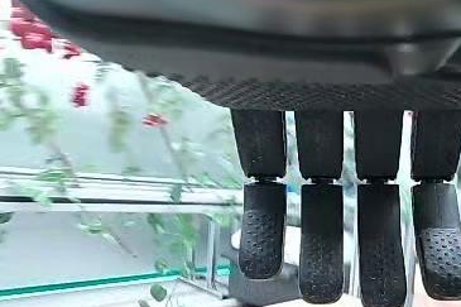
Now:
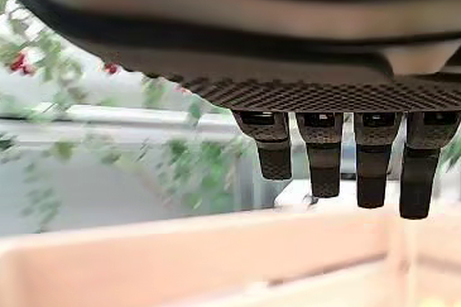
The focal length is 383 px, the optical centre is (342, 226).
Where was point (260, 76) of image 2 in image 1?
on the gripper
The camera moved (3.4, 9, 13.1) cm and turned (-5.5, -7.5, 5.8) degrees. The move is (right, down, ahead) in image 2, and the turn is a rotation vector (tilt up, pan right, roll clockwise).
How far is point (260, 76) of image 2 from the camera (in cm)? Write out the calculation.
Same point in image 1: it moves with the camera, so can't triangulate
Estimated depth ≈ 6.5 cm
